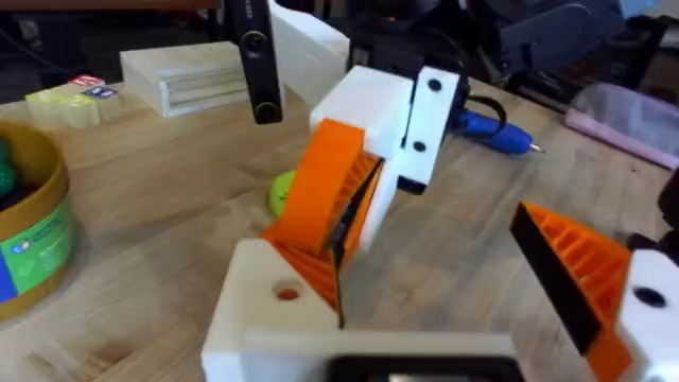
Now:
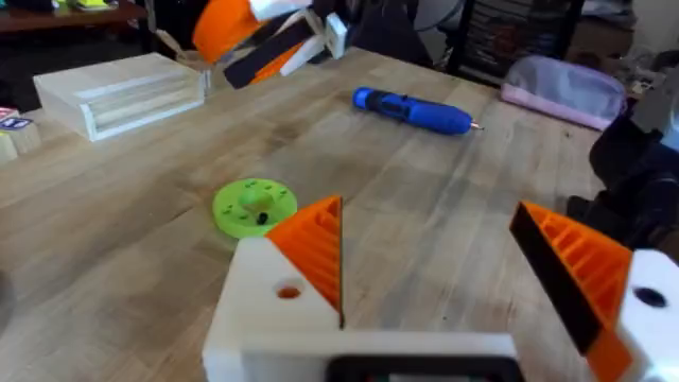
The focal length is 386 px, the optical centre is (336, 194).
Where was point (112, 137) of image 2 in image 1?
[184, 115]
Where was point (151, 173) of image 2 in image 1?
[215, 153]
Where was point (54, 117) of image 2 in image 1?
[134, 91]
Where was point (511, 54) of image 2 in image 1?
[579, 80]
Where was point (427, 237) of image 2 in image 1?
[475, 251]
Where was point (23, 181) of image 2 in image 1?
[104, 145]
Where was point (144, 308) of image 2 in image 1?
[200, 276]
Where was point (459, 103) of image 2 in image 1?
[520, 123]
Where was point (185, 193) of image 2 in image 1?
[245, 176]
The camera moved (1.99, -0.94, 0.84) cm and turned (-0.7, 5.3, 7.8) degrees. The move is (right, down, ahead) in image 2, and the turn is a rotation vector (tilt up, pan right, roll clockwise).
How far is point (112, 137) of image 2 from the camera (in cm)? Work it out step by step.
Match in image 1: (184, 115)
Lens distortion: small
Corrected for the turn = (184, 115) rotated by (0.7, -5.3, -7.8) degrees = (130, 131)
Parallax in x = 130 - 112 = 18 px
Pixels from centre = 130 - 336 = -206 px
Depth = (focal length * move right - pixels from centre * move ahead) / parallax = (386 * 1.99 - (-206) * 0.84) / 18 = (768.14 - (-173.04)) / 18 = 941.18 / 18 = 52.3 cm
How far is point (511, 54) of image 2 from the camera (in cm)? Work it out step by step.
Match in image 1: (579, 80)
Lens distortion: small
Corrected for the turn = (579, 80) rotated by (0.7, -5.3, -7.8) degrees = (516, 52)
Parallax in x = 516 - 511 = 5 px, too small to triangulate
Estimated depth ≈ 184.4 cm
